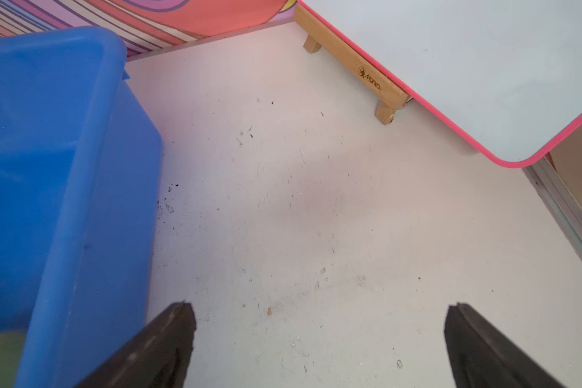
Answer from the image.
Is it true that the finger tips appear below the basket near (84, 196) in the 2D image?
Yes.

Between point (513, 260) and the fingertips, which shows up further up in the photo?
Point (513, 260).

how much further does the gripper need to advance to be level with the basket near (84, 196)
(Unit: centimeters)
8.7 cm.

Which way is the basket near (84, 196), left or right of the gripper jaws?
Left.

